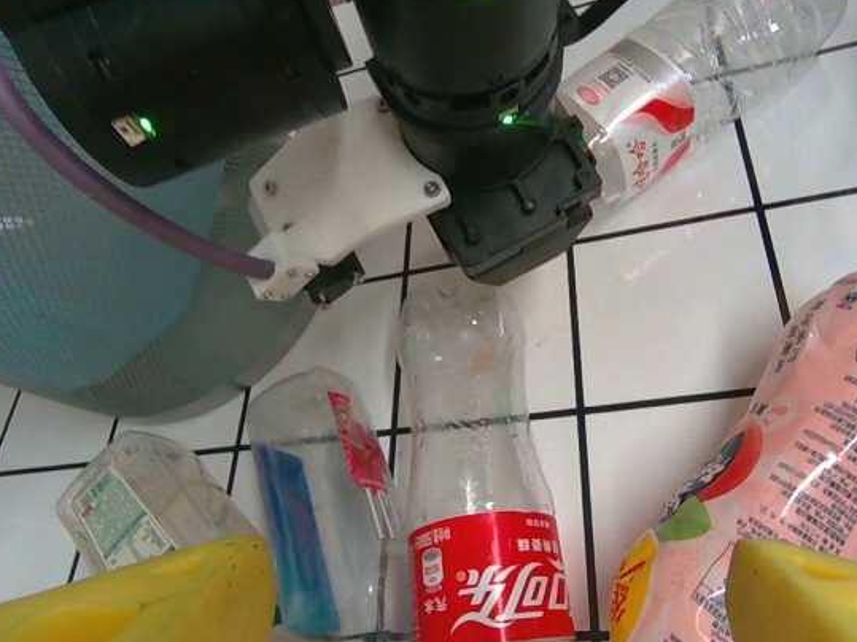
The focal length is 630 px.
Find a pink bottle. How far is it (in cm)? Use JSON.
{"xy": [811, 433], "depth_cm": 21.3}
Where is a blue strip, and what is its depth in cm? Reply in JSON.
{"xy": [291, 528], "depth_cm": 29.6}
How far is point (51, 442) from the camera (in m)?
0.412
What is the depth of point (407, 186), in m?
0.225
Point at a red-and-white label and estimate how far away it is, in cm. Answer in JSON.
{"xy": [633, 124], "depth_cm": 30.2}
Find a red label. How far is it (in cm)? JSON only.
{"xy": [485, 599], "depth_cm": 22.2}
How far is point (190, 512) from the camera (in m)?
0.292
